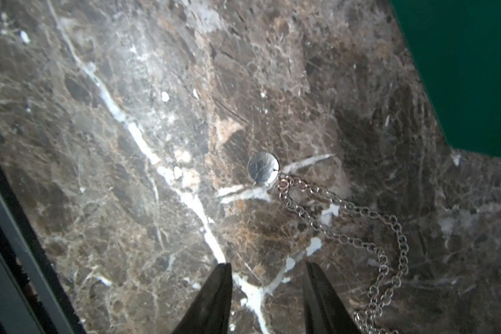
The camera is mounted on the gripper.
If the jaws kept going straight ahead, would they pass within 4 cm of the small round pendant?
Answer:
yes
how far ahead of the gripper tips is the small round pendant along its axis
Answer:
4.5 cm
